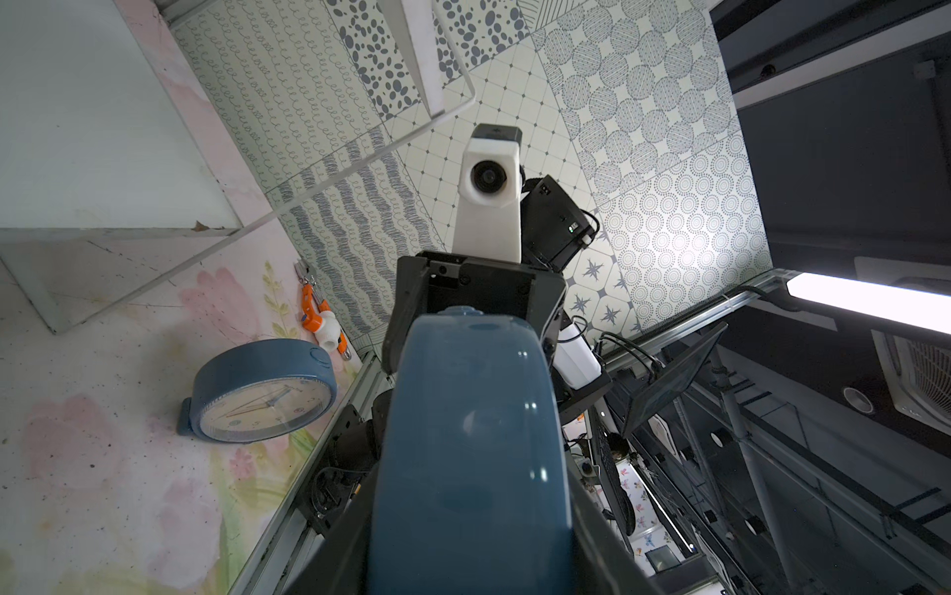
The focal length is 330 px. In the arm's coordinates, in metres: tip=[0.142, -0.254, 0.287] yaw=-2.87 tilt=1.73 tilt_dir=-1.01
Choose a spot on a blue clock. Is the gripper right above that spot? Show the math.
Blue clock: at (265, 387)
Spot straight below the gripper: below the picture
Error right in the picture ≈ -0.039 m
Error up in the picture ≈ 0.198 m
Picture right, in the arm's axes = (cos(yaw), sin(yaw)) = (cos(-2.87), sin(-2.87)) = (-0.963, -0.268)
Picture up, in the arm's axes = (-sin(yaw), cos(yaw)) = (0.268, -0.963)
Move = error right · picture right + error up · picture up = -0.039 · (-0.963, -0.268) + 0.198 · (0.268, -0.963) = (0.091, -0.180) m
Target = tip + move = (0.142, -0.254) + (0.091, -0.180) = (0.233, -0.434) m
Length of the move = √(0.091² + (-0.180)²) = 0.202 m
Lined up (within 0.02 m)? 0.202 ≥ 0.02, so no
